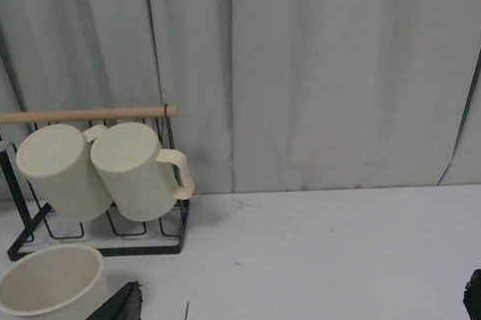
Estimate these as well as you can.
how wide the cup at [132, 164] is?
87 millimeters
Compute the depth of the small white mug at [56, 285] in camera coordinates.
416 millimeters
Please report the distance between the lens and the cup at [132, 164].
426 millimeters
